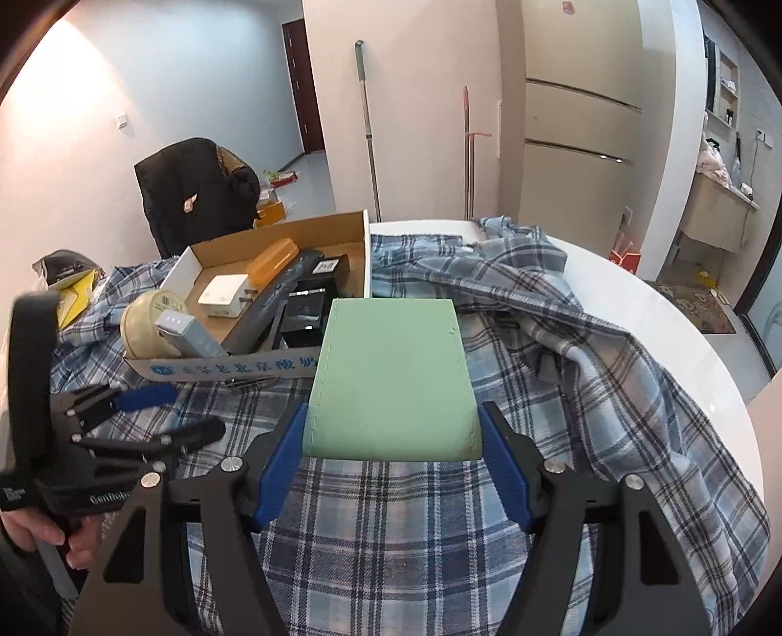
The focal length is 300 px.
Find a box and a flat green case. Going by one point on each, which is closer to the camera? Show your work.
Box: pixel (230, 369), depth ≈ 21.1 cm
Flat green case: pixel (392, 375), depth ≈ 13.0 cm
Depths: 13.0 < 21.1
Answer: flat green case
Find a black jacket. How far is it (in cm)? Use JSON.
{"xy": [196, 191], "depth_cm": 111.6}
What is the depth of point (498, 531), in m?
0.135
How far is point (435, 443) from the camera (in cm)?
10.7
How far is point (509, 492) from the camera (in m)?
0.074
